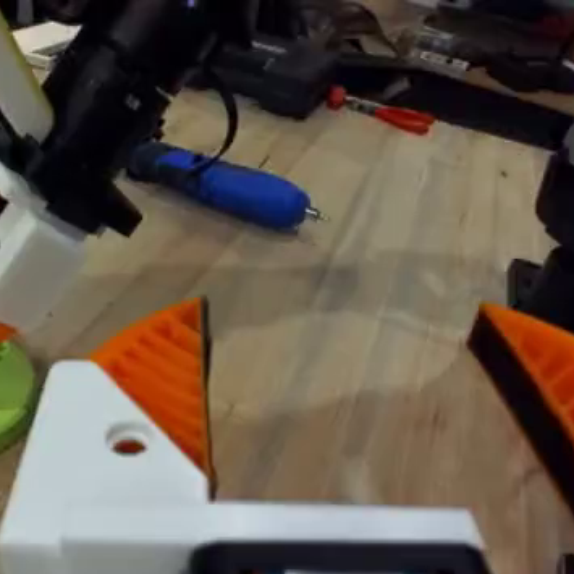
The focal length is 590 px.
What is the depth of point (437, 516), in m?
0.104
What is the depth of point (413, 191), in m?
0.687
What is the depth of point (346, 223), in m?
0.603
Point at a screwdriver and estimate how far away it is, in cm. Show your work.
Position in the image: (248, 193)
Opposite edges: (220, 211), (237, 165)
Size in the image = √((237 - 220)² + (211 - 165)²) = 49 px
True size ≈ 4.6 cm
Distance from the camera = focal length × true size / size in the image = 590 × 4.6 / 49 = 55.4 cm
